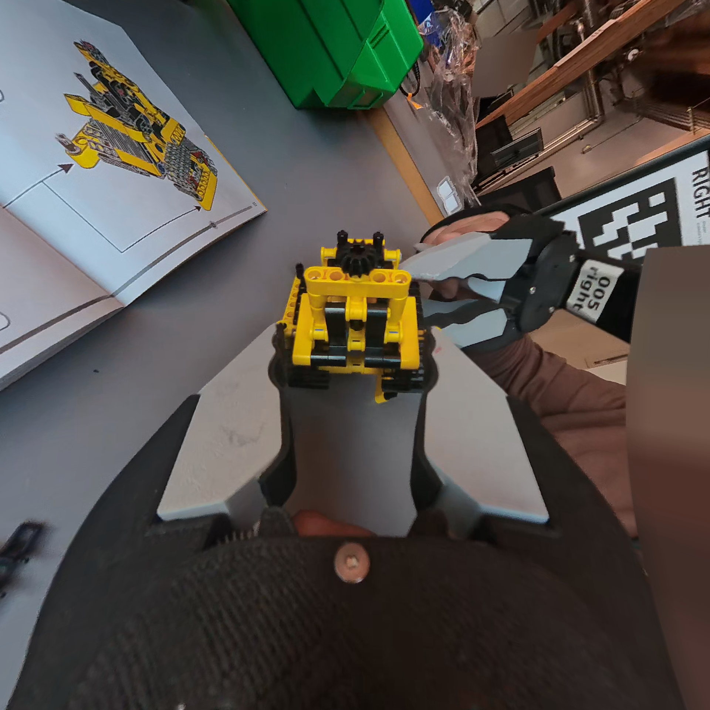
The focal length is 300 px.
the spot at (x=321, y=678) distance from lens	4 centimeters
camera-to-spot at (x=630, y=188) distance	58 centimeters
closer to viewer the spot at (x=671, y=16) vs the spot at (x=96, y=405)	The spot at (x=96, y=405)
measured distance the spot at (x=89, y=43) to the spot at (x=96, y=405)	15 centimeters
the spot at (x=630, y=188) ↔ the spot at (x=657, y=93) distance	687 centimeters
